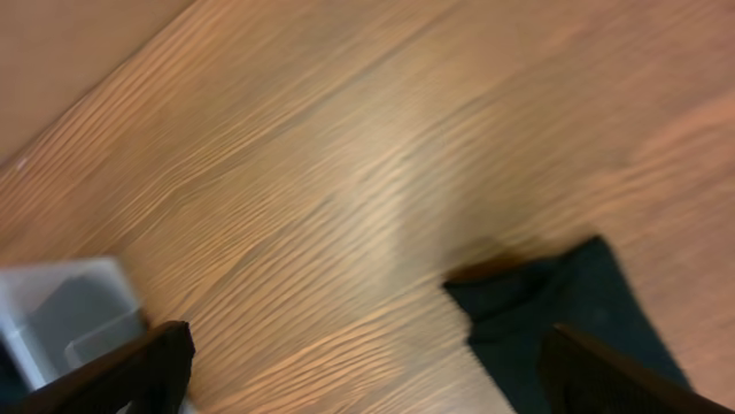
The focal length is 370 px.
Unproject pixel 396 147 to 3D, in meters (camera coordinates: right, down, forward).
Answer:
(0.032, -0.057, 0.367)

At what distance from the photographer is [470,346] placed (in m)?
0.34

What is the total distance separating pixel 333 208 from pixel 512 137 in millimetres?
186

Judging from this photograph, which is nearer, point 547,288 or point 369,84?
point 547,288

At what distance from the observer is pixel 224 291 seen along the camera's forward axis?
1.340 feet

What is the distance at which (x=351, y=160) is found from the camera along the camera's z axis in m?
0.38

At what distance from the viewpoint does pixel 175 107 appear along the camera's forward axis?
0.41 meters

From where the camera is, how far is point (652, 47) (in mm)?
323

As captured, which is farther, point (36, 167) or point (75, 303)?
point (36, 167)

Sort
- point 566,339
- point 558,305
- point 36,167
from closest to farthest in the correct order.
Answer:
1. point 566,339
2. point 558,305
3. point 36,167

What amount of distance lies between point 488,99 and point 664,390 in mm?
324

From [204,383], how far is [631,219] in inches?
18.45

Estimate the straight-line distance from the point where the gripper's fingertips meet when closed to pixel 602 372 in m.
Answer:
0.05

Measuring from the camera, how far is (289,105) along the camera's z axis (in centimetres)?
38.4

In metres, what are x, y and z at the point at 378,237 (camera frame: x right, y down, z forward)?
(0.014, 0.032, 0.375)

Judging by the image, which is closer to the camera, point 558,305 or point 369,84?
point 558,305

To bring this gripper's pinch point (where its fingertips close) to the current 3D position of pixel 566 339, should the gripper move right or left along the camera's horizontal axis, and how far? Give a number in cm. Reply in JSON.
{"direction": "right", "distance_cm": 4.6}

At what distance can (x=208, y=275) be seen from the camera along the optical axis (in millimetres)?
411

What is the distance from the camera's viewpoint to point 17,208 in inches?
17.77

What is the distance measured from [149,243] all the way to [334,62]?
0.29m

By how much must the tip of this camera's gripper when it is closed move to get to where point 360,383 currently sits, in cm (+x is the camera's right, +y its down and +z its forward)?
(-0.4, 15.0, 29.1)

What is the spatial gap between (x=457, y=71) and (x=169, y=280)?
380 mm

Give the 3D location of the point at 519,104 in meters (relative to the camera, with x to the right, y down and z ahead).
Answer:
(0.144, -0.094, 0.344)

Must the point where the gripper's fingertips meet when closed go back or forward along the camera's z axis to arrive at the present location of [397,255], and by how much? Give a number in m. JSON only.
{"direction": "forward", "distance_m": 0.277}

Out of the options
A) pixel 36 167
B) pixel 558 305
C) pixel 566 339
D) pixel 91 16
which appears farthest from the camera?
pixel 36 167

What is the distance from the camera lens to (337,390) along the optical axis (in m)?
0.39

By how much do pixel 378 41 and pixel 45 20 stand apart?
29.9cm
